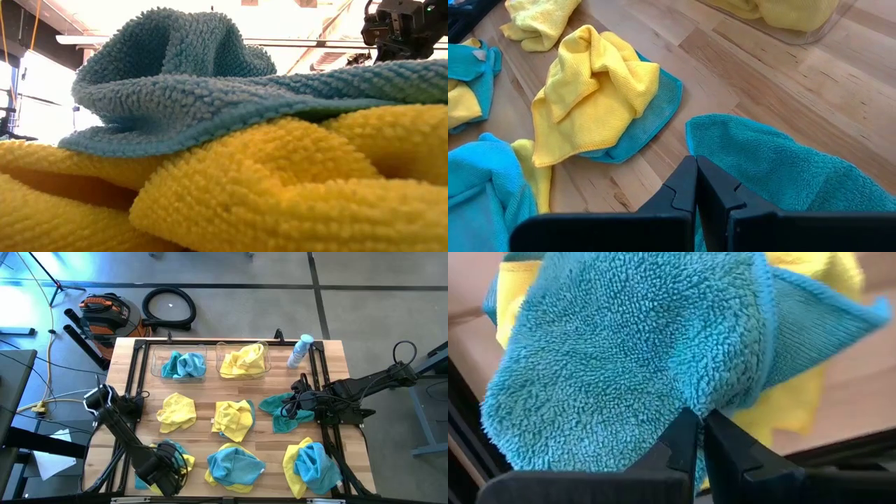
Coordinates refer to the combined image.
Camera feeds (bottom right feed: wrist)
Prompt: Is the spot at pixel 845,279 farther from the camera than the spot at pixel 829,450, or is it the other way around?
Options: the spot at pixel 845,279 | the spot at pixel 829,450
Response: the spot at pixel 829,450

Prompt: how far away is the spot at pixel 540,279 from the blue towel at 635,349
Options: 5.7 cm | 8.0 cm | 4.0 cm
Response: 5.7 cm

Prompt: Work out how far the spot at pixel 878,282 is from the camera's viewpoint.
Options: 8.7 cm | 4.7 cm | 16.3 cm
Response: 16.3 cm

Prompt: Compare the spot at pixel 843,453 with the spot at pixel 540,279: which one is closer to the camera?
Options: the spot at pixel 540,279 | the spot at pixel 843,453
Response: the spot at pixel 540,279

